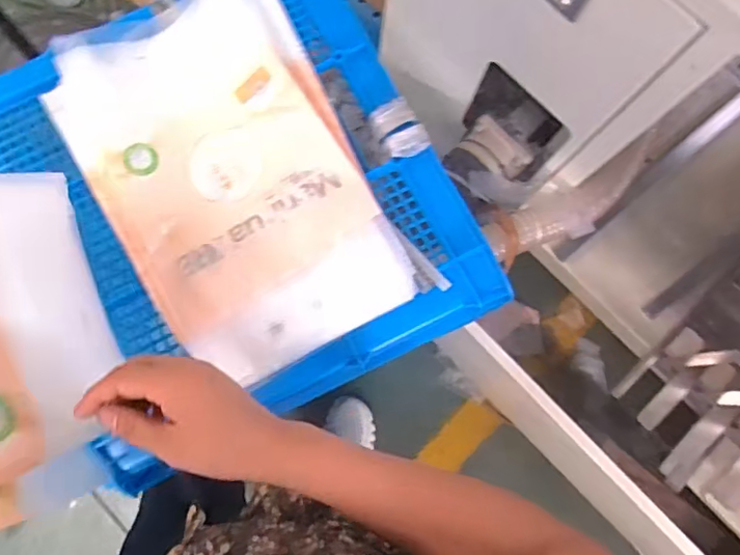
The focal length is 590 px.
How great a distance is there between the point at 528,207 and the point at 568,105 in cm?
18.9

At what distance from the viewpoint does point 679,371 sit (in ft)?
3.380

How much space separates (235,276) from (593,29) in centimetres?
53.3

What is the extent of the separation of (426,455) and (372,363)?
0.767 metres

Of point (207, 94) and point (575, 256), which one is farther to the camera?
point (575, 256)

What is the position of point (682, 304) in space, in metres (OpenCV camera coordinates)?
(0.627, 0.054, 1.229)

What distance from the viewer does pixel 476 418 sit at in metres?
1.385

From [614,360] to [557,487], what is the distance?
12.51 inches

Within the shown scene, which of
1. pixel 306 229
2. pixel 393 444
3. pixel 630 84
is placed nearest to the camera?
pixel 306 229

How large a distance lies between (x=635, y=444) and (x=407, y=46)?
0.986 metres

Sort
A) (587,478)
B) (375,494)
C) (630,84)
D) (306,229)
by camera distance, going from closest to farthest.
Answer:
(375,494) → (306,229) → (630,84) → (587,478)

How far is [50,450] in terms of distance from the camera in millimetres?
471

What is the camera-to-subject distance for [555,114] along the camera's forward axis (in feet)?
3.010

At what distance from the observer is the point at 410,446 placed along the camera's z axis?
1554 mm

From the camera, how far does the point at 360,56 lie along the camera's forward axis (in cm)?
71.7

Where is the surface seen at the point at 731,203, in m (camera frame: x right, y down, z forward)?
(0.767, -0.158, 1.300)

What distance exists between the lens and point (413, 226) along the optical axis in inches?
27.20

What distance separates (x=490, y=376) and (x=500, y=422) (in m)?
0.134

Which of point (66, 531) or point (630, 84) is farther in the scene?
point (66, 531)

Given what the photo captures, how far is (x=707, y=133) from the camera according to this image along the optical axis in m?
1.242

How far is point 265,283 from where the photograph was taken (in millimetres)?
617

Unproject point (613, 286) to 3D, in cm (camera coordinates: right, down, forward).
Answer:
(51.8, 1.9, 129.0)

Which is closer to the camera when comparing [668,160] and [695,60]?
[695,60]
